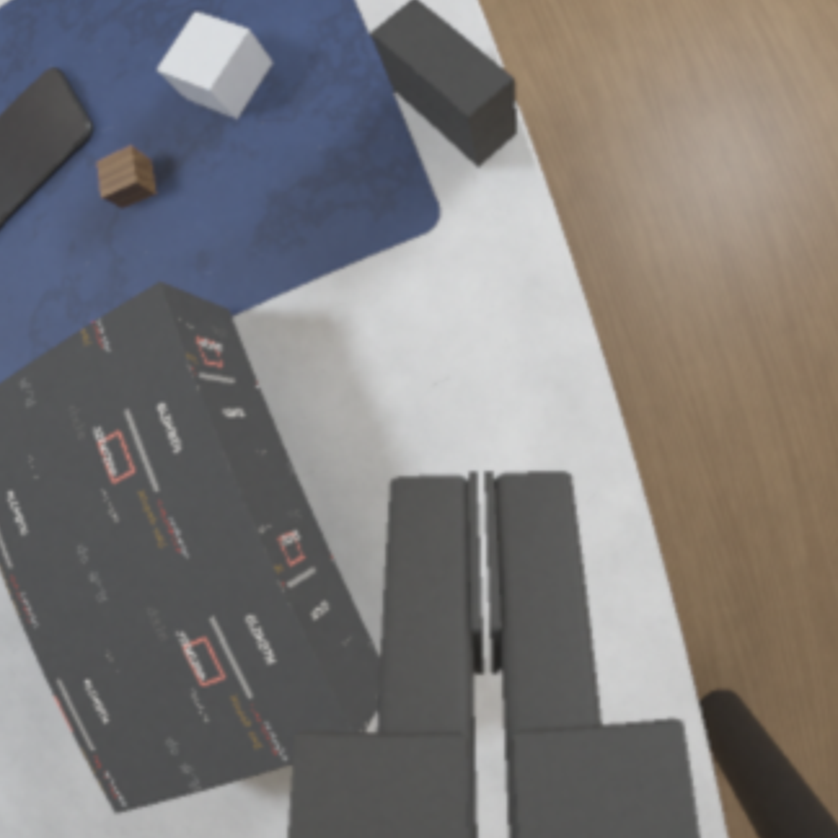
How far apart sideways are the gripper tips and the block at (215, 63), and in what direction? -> 13.6 centimetres to the left
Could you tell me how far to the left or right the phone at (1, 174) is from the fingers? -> 31.2 centimetres to the left
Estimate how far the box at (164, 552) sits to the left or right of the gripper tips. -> 13.9 centimetres to the left
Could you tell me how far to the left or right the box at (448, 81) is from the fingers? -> 0.7 centimetres to the left
